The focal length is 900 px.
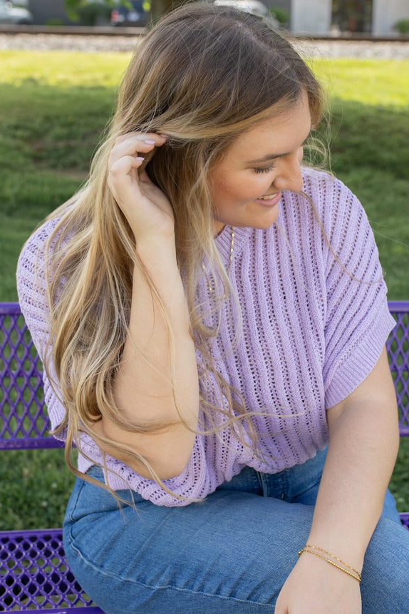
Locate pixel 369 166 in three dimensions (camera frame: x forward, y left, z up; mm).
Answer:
(7614, -1417, 1205)

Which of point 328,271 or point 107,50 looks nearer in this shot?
point 328,271

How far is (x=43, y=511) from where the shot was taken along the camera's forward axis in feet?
9.99

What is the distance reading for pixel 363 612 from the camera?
5.09ft

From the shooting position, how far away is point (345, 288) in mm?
1892

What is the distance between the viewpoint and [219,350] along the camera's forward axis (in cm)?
186

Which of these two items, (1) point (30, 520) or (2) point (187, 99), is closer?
(2) point (187, 99)

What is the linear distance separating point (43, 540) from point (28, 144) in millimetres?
6199

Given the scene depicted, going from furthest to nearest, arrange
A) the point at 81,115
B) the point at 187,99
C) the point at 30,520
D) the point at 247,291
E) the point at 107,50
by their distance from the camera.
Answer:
1. the point at 107,50
2. the point at 81,115
3. the point at 30,520
4. the point at 247,291
5. the point at 187,99

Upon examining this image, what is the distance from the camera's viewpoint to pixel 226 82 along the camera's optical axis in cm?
155

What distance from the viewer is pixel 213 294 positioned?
1856 millimetres

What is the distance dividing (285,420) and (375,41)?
15.4 m

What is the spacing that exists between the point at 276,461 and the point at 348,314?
0.34 metres

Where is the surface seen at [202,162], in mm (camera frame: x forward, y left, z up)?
(1613, 3, 261)

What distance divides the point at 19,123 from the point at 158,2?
1.77m

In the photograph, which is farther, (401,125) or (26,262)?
(401,125)

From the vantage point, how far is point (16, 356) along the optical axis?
232 cm

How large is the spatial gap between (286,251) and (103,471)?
589 millimetres

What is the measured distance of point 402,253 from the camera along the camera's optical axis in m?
5.52

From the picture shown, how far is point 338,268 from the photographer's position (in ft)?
6.21

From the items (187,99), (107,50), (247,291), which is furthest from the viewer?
(107,50)

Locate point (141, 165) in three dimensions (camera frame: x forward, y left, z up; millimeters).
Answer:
(1675, 119, 265)

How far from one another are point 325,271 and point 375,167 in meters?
5.93
